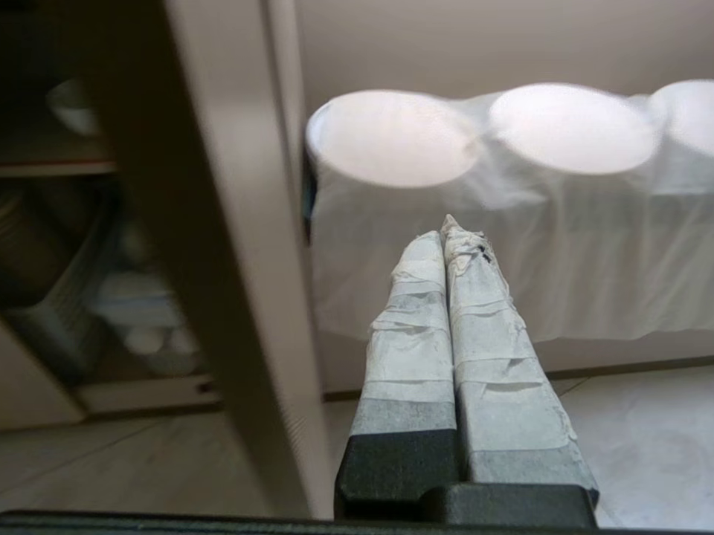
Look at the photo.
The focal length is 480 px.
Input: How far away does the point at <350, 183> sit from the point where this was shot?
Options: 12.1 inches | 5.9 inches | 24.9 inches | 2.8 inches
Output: 24.9 inches
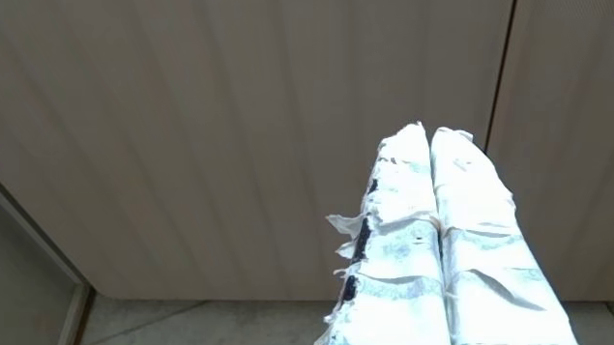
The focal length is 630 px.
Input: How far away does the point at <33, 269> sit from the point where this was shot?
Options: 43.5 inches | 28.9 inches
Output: 28.9 inches
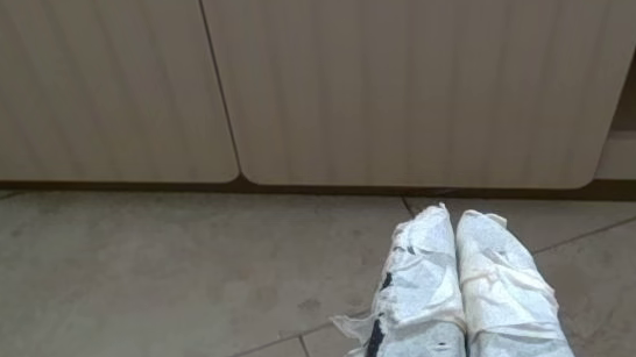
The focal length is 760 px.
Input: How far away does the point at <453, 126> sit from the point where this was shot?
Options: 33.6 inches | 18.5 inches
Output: 33.6 inches
